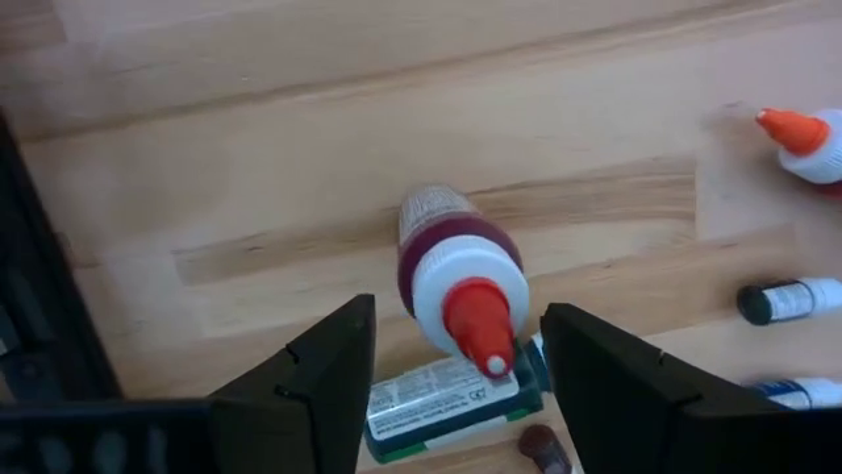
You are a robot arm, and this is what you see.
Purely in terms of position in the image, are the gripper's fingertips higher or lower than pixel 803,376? The gripper's fingertips are higher in the image.
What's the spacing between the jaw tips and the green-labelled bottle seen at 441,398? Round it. Close to 8 cm.
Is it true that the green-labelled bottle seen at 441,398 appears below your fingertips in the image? Yes.
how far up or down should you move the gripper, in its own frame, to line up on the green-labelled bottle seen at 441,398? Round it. It's 6 cm down.
